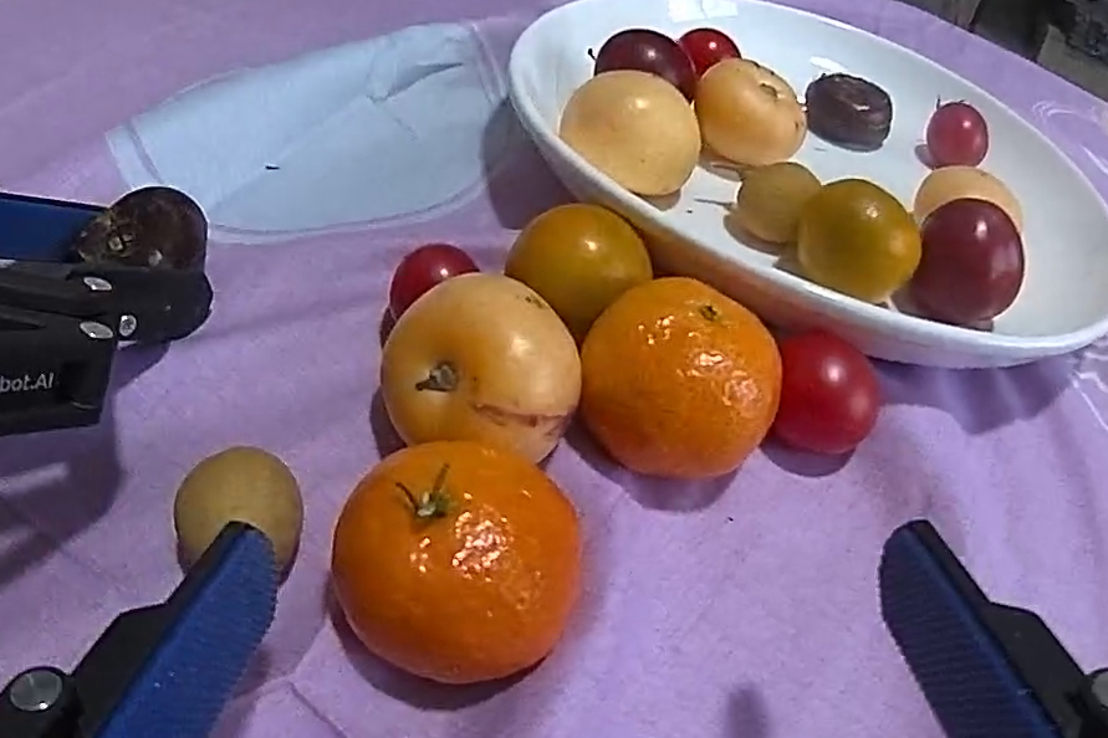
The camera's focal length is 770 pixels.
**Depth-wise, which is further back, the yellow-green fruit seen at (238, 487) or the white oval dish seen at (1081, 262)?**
the white oval dish

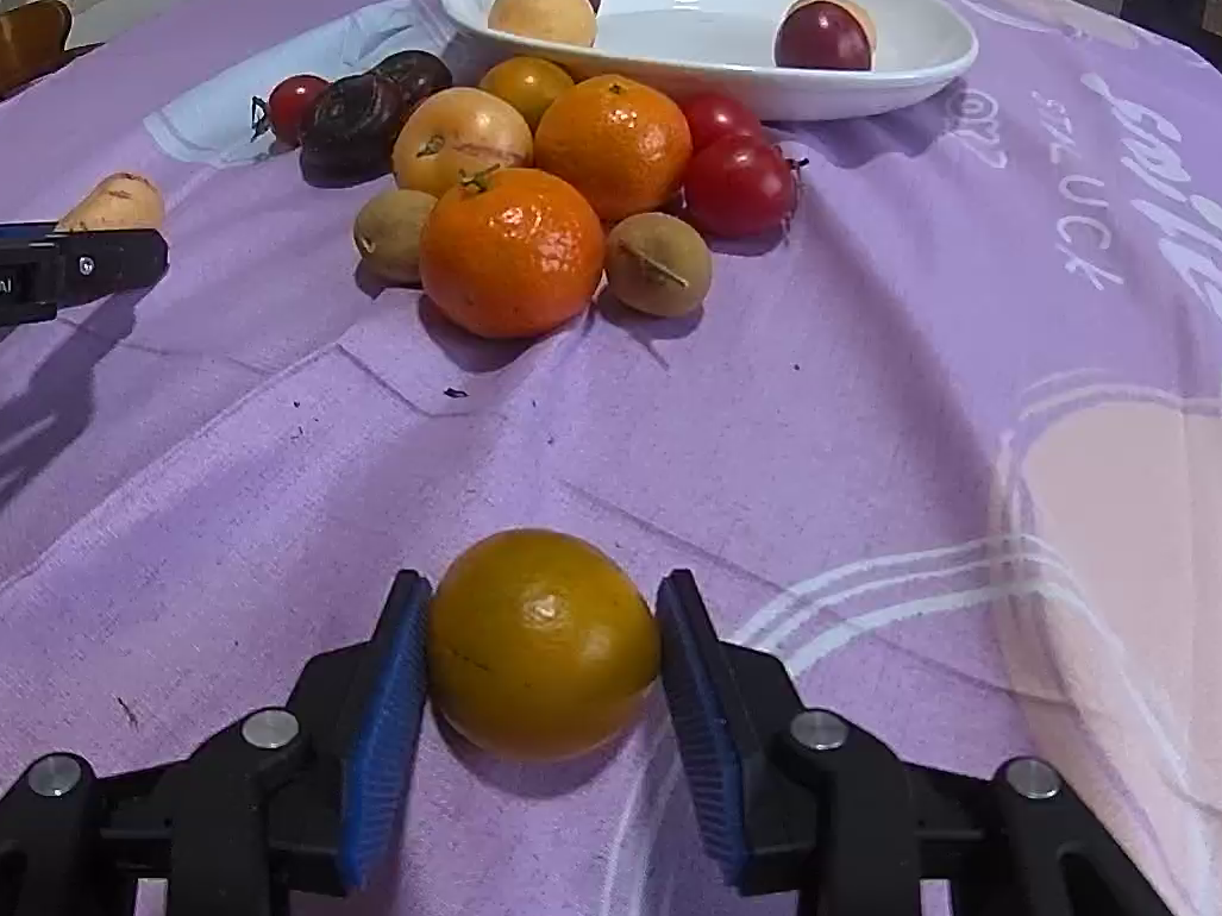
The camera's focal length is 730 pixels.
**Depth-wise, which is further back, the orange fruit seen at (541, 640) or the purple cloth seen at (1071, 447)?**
the purple cloth

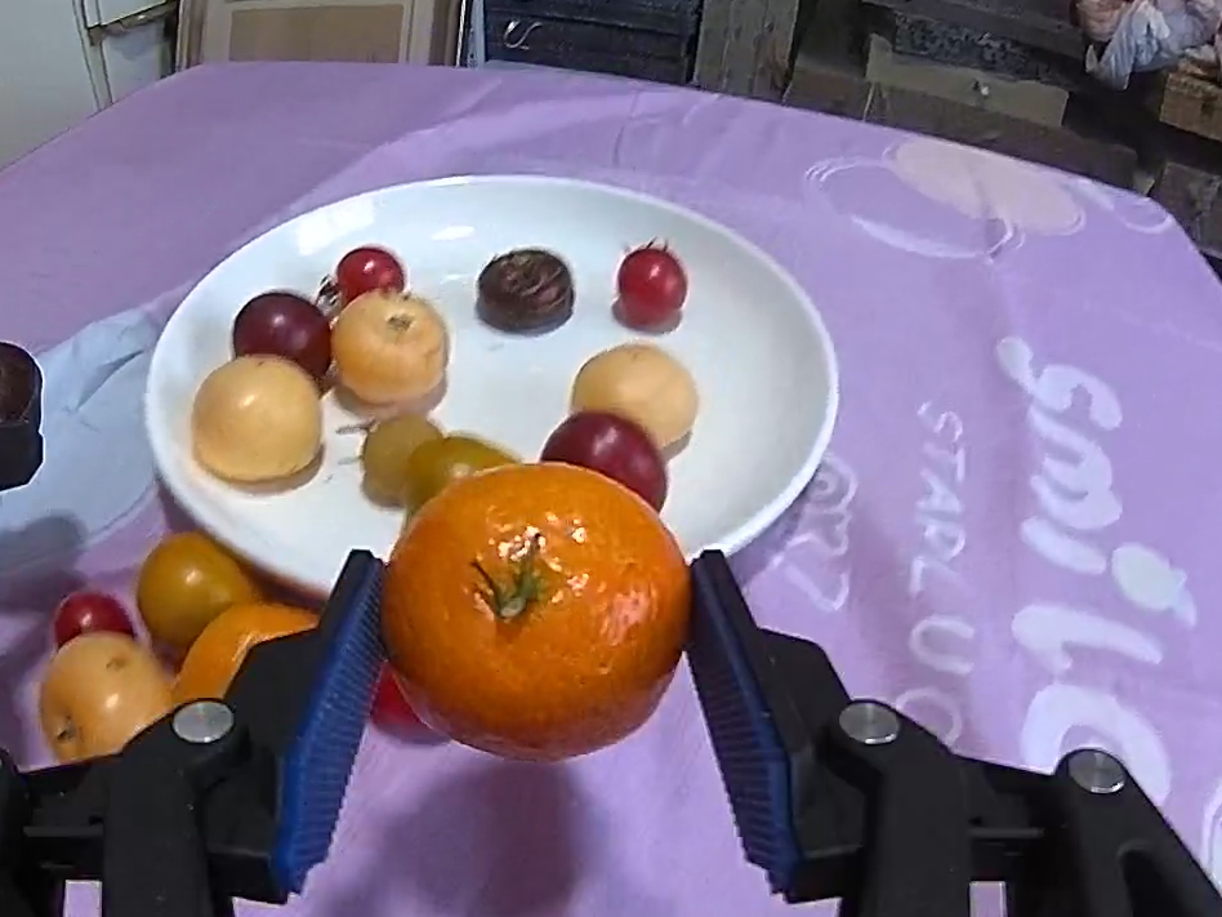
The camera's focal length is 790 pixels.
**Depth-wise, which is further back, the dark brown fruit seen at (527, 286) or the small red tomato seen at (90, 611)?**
the dark brown fruit

